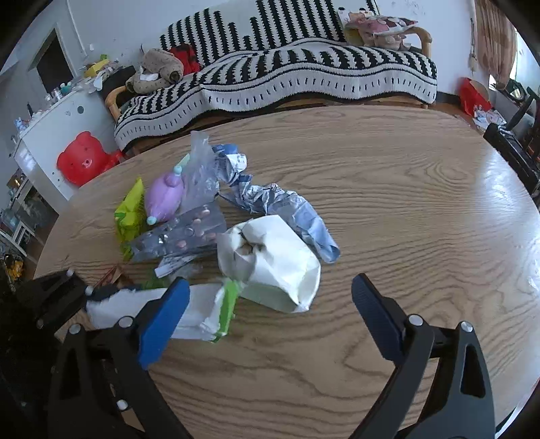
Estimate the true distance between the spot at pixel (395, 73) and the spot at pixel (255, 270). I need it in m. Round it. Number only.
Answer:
0.93
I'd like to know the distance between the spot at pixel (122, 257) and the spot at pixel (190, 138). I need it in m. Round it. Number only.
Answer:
0.27
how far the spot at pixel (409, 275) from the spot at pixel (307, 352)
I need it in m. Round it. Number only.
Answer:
0.10
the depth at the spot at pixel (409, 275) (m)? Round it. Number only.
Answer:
0.14
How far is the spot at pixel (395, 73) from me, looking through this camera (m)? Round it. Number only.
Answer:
0.56
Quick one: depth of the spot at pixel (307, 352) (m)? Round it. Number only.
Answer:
0.13
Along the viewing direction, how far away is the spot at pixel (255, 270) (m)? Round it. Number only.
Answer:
0.12
